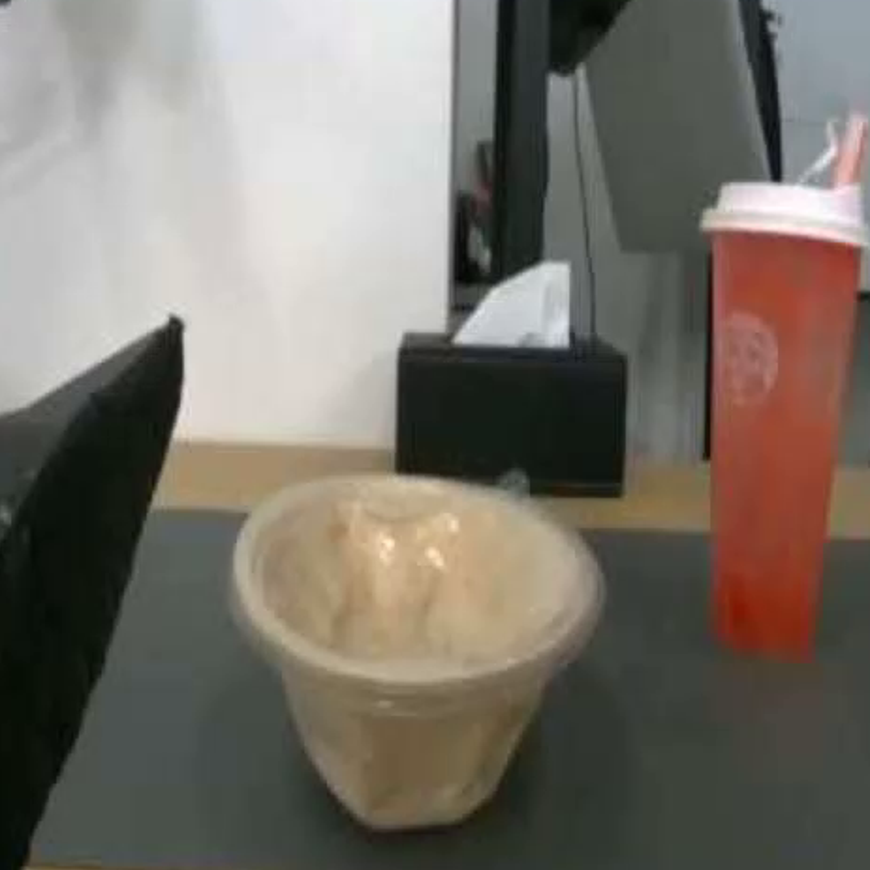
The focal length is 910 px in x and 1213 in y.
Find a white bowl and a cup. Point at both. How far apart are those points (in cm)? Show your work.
White bowl: at (416, 609), depth ≈ 45.1 cm
Cup: at (792, 243), depth ≈ 45.5 cm
Difference in the image plane ≈ 23.4 cm
Depth difference = 45.5 - 45.1 = 0.4 cm
Total distance = √(difference in the image plane² + depth difference²) = √(23.4² + 0.4²) = 23.4 cm
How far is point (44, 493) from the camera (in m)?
0.09
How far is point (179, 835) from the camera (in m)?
0.35
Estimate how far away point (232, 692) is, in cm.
44.4
